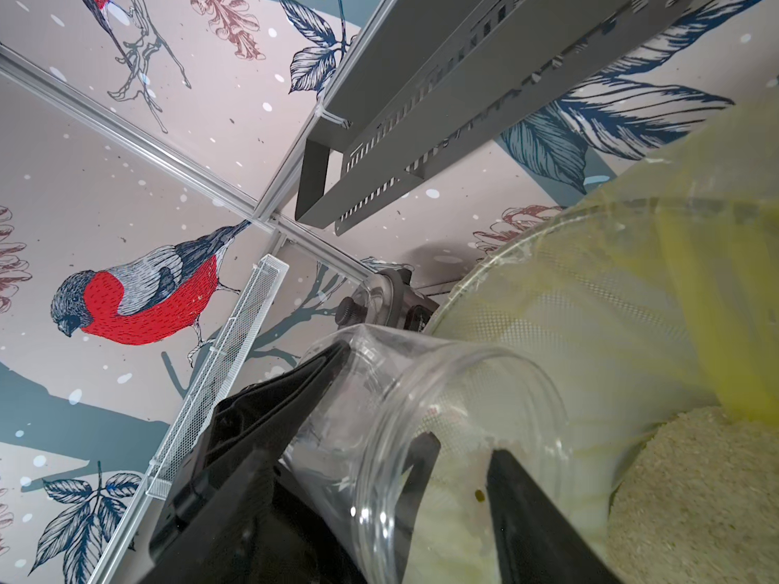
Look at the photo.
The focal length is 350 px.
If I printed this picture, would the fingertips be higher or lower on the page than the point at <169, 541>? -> higher
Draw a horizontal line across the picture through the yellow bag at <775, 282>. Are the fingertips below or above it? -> below
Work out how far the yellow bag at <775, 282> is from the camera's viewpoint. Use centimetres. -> about 14.3 cm
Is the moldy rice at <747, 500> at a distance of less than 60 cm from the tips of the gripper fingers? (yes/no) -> yes
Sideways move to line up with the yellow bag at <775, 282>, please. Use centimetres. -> right by 16.1 cm
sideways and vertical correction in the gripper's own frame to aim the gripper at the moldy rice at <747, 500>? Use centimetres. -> right by 27.1 cm and down by 17.2 cm
